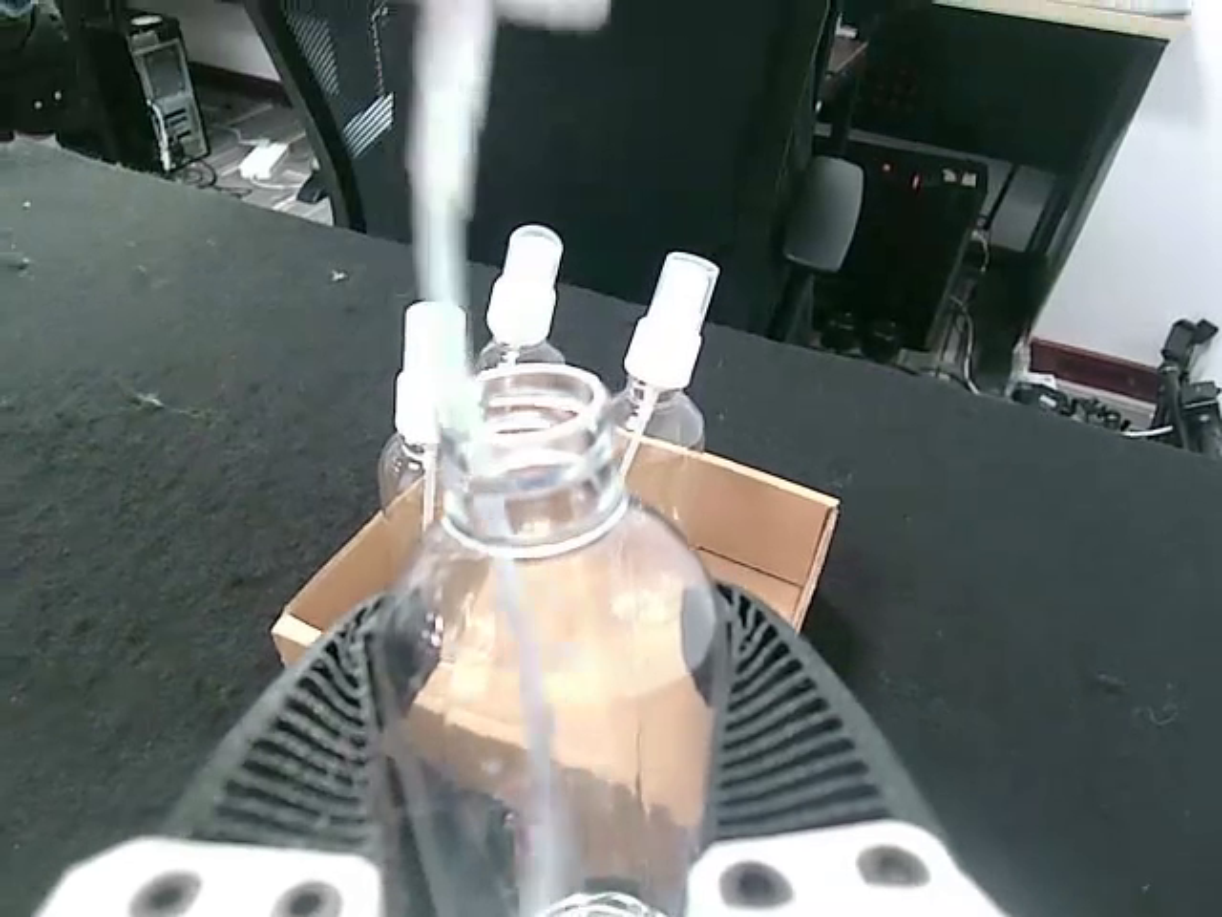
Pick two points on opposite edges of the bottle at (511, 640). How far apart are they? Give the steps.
Real span ≈ 4.4 cm
Opposite edges: (377, 640), (726, 640)
Span in pixels = 726 - 377 = 349 px
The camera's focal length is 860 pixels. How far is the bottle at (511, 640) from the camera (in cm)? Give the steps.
Distance from the camera = focal length · real span / span in pixels = 860 · 4.4 / 349 = 10.8 cm
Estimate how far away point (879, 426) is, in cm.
42.9
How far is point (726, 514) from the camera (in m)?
0.36
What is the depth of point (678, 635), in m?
0.11
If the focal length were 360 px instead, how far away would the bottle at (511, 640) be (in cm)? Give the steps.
Distance from the camera = focal length · real span / span in pixels = 360 · 4.4 / 349 = 4.5 cm
